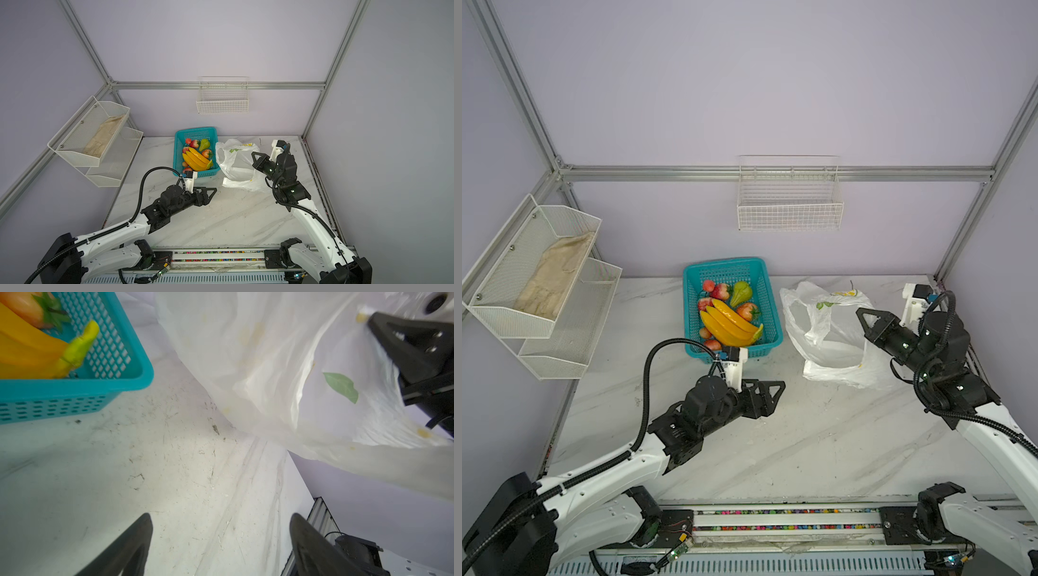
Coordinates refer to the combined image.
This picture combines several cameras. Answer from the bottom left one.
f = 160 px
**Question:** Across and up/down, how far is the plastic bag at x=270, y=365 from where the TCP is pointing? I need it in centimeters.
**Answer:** 6.0 to the right, then 6.8 up

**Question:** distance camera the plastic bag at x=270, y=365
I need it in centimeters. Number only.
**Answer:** 19.3

